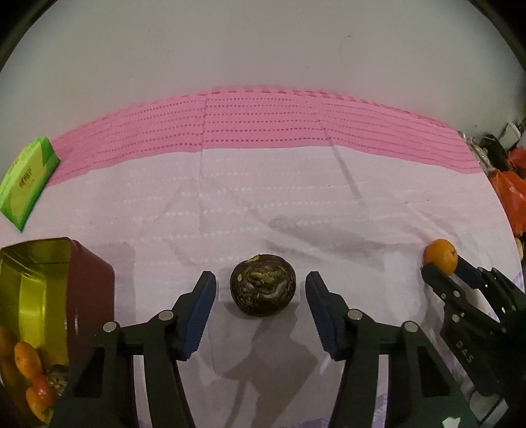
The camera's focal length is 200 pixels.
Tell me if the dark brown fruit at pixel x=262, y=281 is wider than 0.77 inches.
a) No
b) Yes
b

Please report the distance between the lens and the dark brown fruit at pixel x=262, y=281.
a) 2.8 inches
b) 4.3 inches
b

